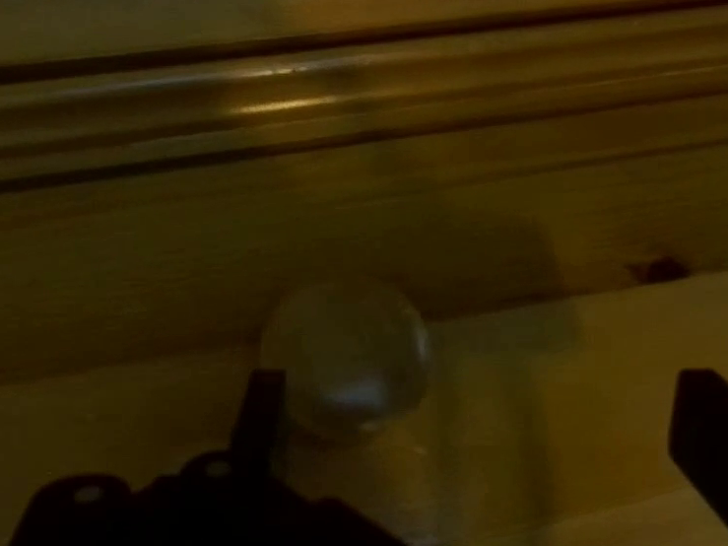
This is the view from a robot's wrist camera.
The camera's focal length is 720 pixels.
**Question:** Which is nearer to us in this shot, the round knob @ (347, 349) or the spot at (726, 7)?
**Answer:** the round knob @ (347, 349)

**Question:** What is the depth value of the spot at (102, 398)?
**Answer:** approximately 7 inches

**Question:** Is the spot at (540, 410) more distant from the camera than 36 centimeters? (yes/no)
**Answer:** no

